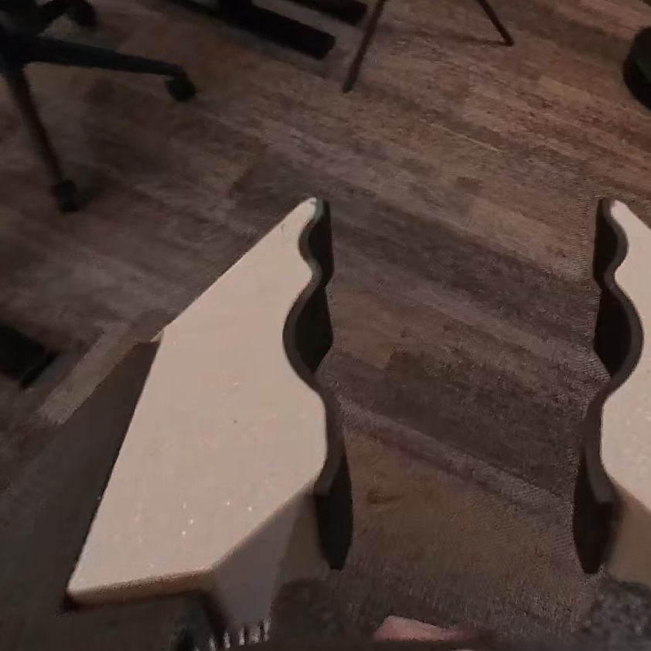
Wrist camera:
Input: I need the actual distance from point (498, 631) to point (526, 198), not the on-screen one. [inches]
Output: 36.2 in
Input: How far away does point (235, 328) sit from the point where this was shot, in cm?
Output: 9.9 cm
